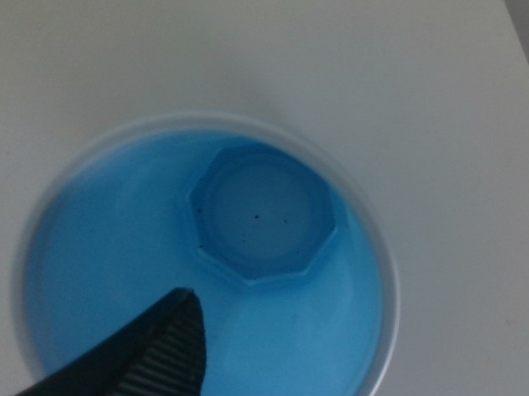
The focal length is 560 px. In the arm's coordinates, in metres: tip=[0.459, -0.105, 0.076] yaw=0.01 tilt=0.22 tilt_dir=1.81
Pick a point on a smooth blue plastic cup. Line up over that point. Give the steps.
Smooth blue plastic cup: at (203, 204)
Spot straight below the gripper: (376, 244)
Offset right in the image ≈ -0.058 m
Offset up in the image ≈ 0.014 m
Image right, in the arm's axes = (cos(yaw), sin(yaw)) = (cos(0.01), sin(0.01)) = (1.000, 0.010)
Image up, in the arm's axes = (-sin(yaw), cos(yaw)) = (-0.010, 1.000)
Move = offset right × image right + offset up × image up = -0.058 × (1.000, 0.010) + 0.014 × (-0.010, 1.000) = (-0.058, 0.013) m
New position = tip + move = (0.459, -0.105) + (-0.058, 0.013) = (0.401, -0.092) m
Length of the move = √((-0.058)² + 0.013²) = 0.059 m
Lined up before moving (within 0.02 m)? 0.059 ≥ 0.02, so no
